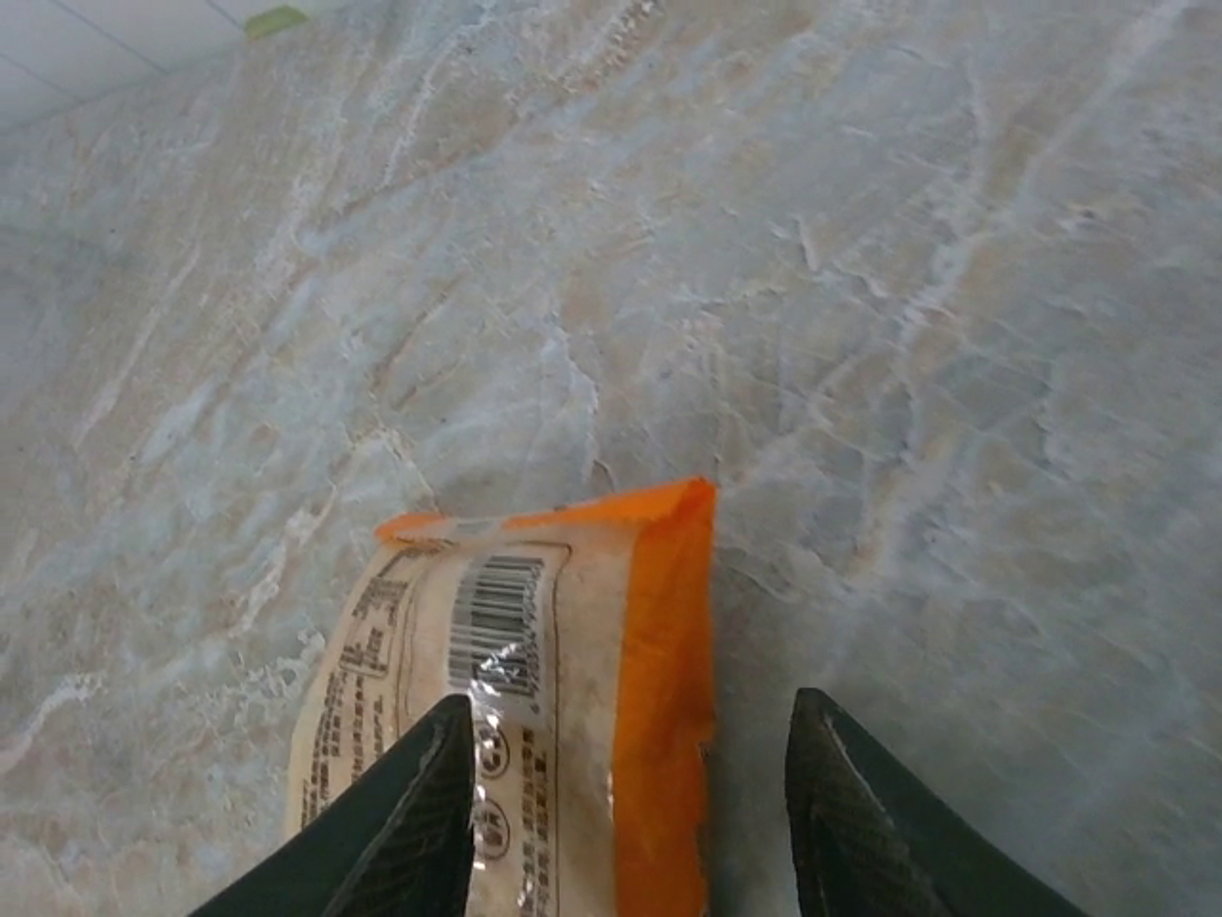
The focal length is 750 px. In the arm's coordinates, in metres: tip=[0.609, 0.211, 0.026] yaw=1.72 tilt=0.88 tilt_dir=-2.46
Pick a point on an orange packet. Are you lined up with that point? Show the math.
Orange packet: at (501, 673)
Going straight down, the gripper lands at: (634, 732)
Offset right in the picture ≈ -0.016 m
Offset up in the picture ≈ 0.007 m
Picture right, in the arm's axes = (cos(yaw), sin(yaw)) = (cos(1.72), sin(1.72)) = (-0.149, 0.989)
Picture up, in the arm's axes = (-sin(yaw), cos(yaw)) = (-0.989, -0.149)
Move = offset right × picture right + offset up × picture up = -0.016 × (-0.149, 0.989) + 0.007 × (-0.989, -0.149) = (-0.005, -0.017) m
Goal = tip + move = (0.609, 0.211) + (-0.005, -0.017) = (0.604, 0.194) m
Length of the move = √((-0.005)² + (-0.017)²) = 0.018 m
Lined up (within 0.02 m)? 0.018 < 0.02, so yes
